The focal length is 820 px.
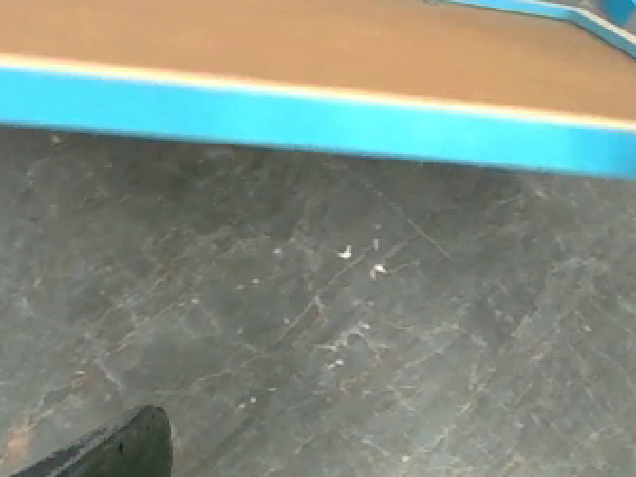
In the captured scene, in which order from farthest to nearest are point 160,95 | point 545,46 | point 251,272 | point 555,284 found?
1. point 555,284
2. point 251,272
3. point 545,46
4. point 160,95

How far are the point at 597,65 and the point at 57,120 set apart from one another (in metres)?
0.311

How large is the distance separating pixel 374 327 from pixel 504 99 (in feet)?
0.757

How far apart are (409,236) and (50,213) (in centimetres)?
23.2

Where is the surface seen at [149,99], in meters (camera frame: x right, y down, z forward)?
(-0.055, -0.045, 0.286)

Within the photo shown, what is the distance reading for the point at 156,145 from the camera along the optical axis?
1.842ft

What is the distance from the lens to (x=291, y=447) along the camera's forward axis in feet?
1.657

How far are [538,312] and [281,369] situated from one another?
189 millimetres

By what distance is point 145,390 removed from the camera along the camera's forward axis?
0.502 metres

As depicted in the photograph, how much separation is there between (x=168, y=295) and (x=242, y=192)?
0.086 m

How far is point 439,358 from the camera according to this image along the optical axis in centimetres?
54.5

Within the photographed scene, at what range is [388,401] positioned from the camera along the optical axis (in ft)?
1.731

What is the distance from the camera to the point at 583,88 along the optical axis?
1.298 feet

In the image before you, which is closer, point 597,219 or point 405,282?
point 405,282

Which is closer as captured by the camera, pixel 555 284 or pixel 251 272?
pixel 251 272

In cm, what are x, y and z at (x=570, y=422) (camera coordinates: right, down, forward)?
(17.6, 12.8, 54.7)

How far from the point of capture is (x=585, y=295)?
1.921 ft

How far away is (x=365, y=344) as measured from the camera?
0.538 metres

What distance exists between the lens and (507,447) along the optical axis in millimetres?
531

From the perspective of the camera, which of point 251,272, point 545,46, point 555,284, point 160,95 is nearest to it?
point 160,95

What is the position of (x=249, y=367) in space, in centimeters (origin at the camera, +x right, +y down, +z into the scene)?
(-4.2, 8.2, 51.9)

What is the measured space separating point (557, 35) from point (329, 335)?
25.1 centimetres
